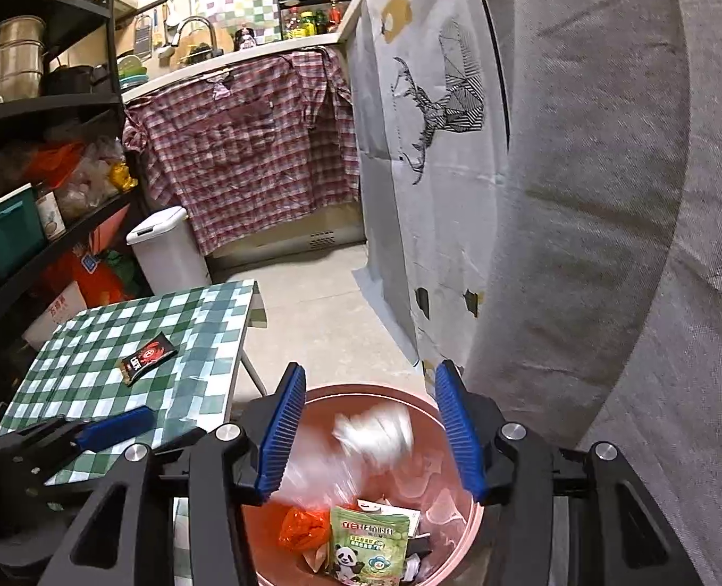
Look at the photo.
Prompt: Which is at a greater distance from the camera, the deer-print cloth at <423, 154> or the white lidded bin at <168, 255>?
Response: white lidded bin

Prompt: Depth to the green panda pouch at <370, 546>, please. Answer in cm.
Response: 31.2

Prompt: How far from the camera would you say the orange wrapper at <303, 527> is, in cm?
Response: 31.2

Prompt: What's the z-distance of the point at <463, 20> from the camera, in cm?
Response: 20.8

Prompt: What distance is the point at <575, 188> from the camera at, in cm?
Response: 14.5

